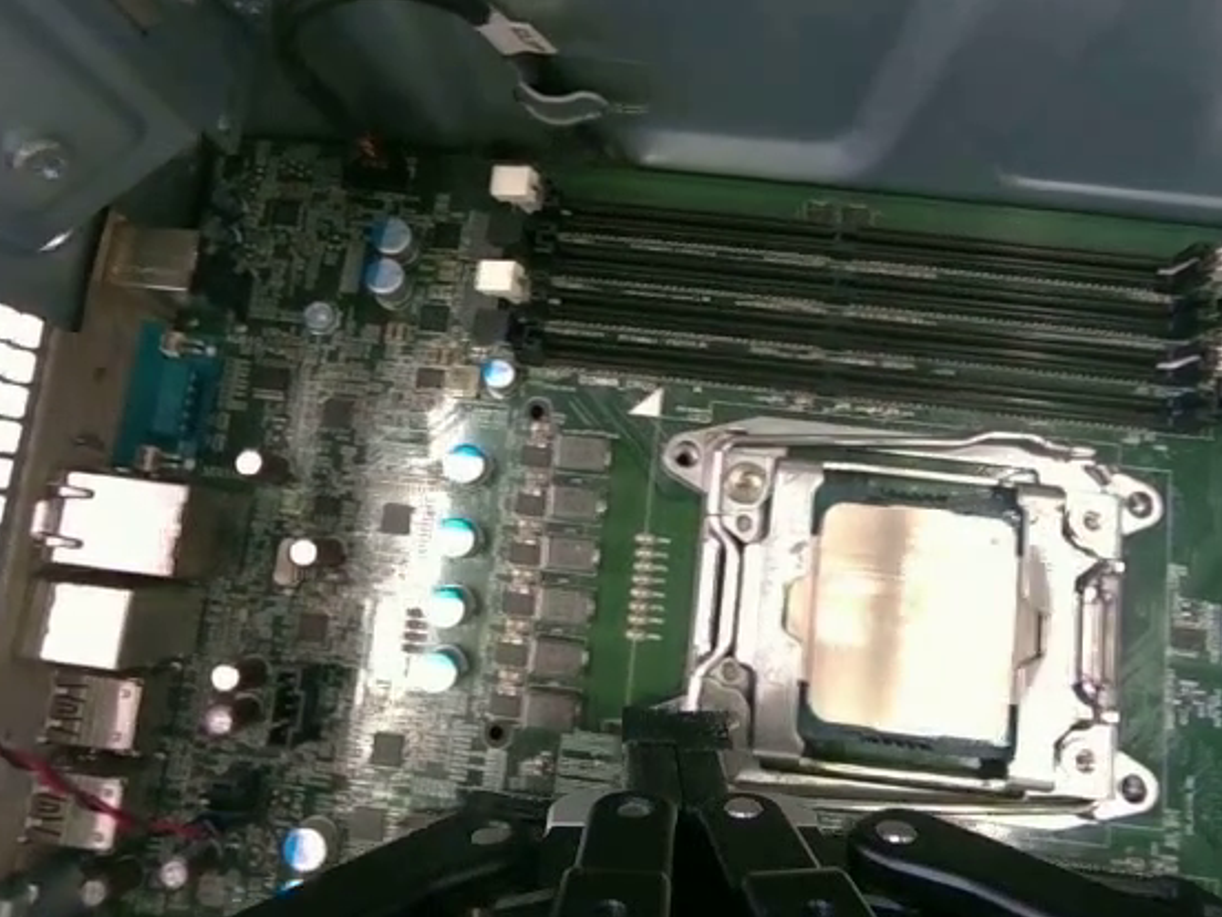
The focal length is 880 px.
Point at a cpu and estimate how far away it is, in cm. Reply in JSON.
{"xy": [913, 616], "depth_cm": 17.2}
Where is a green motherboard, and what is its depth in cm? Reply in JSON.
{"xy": [578, 534], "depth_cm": 18.1}
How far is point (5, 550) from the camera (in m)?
0.15
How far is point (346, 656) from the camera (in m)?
0.18
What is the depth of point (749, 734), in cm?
17.1
